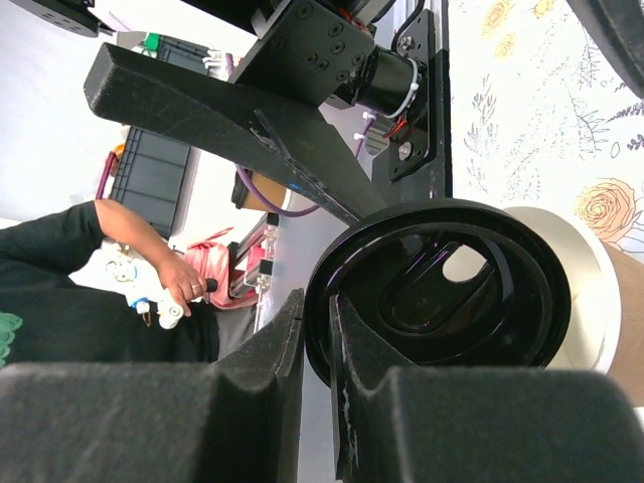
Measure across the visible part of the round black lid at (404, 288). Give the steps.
Actual size ≈ 8.5 cm
Edges: (306, 296), (565, 277)
Apparent size = √((565 − 306)² + (296 − 277)²) = 260 px
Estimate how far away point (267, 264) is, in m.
0.817
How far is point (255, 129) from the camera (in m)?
0.139
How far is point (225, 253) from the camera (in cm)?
103.4
